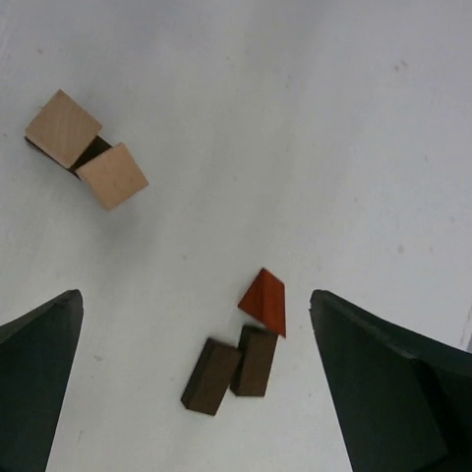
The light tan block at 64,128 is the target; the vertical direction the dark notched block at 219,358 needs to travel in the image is up.
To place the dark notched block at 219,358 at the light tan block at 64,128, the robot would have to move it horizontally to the left in the image.
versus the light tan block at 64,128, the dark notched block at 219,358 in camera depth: farther
